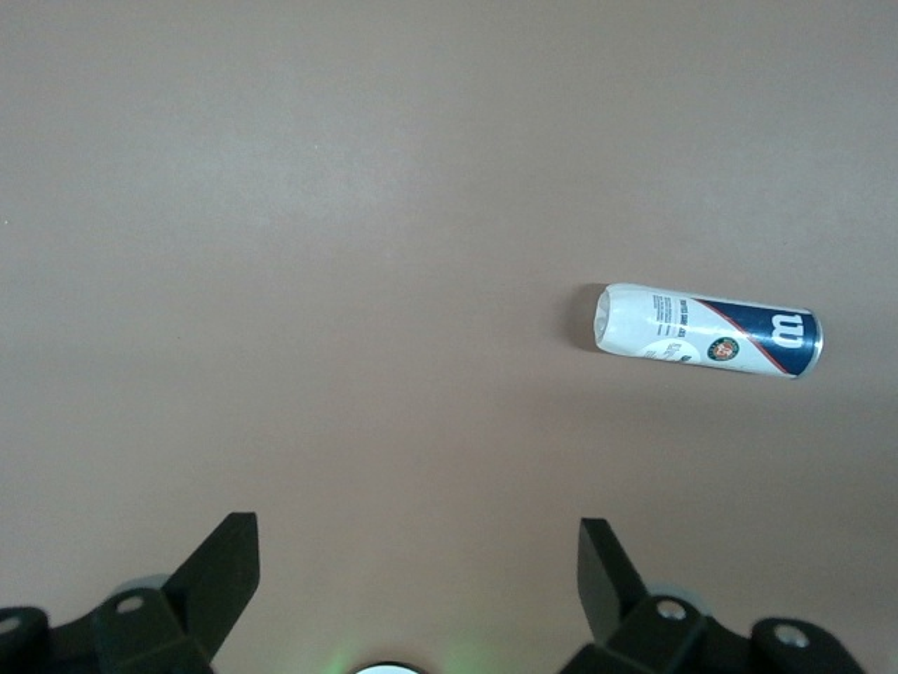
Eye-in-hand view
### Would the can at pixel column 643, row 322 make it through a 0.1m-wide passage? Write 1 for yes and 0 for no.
1

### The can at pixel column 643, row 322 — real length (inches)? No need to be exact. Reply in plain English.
The physical length of the can at pixel column 643, row 322 comes to roughly 9in.

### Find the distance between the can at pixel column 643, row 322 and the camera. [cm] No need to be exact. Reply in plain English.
Looking through the camera, the can at pixel column 643, row 322 is about 54cm away.

